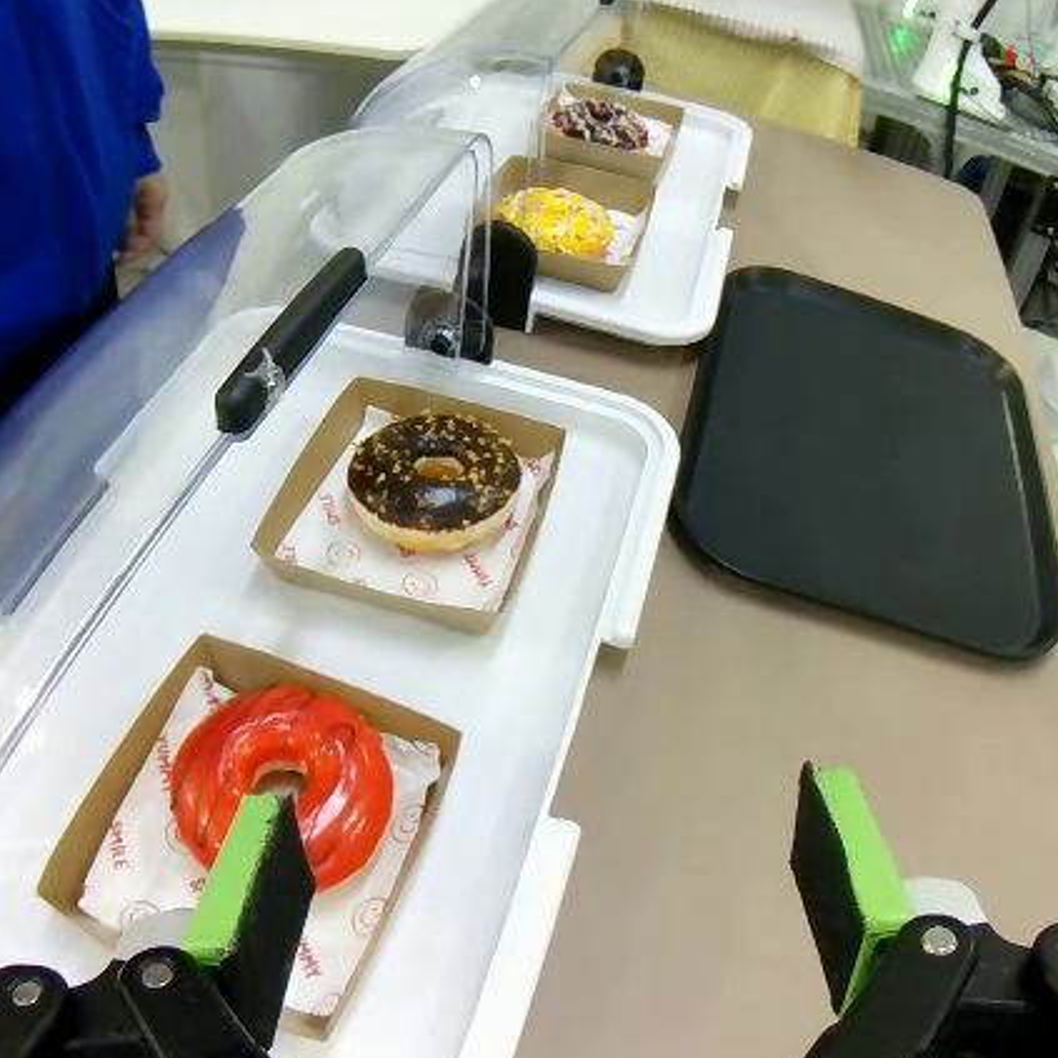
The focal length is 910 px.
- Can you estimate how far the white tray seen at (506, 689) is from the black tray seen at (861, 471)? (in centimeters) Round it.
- 30 cm
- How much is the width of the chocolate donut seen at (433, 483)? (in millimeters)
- 93 mm
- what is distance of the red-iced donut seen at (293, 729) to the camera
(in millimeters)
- 364 mm
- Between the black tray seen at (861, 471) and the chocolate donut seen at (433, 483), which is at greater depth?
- The black tray
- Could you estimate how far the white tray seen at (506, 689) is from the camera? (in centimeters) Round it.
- 43 cm
